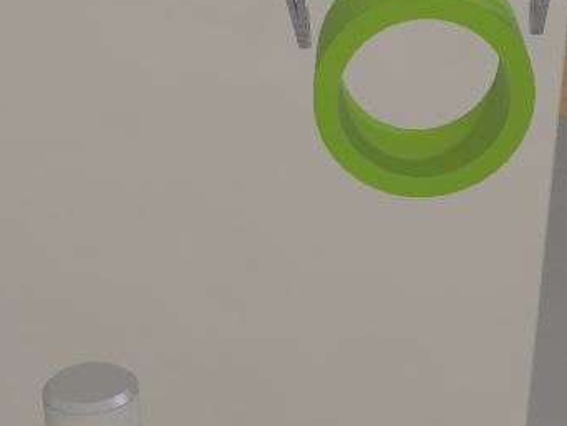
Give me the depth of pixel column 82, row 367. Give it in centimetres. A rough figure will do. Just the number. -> 64
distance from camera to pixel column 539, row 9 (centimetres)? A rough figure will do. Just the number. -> 49
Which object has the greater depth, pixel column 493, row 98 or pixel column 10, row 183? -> pixel column 10, row 183
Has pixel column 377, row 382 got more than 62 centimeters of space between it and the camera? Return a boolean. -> True
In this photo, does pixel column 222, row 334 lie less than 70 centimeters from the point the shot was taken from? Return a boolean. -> False
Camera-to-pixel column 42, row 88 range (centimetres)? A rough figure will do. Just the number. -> 90
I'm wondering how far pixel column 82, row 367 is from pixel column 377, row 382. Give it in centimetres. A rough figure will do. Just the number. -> 32
